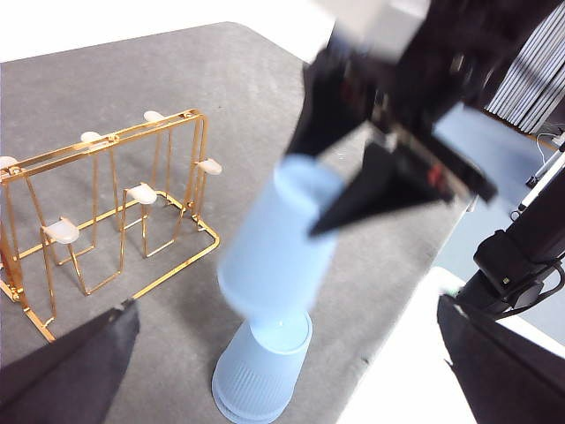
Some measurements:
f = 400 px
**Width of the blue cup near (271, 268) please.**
~6.6 centimetres

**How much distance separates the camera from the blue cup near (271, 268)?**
~26.9 centimetres

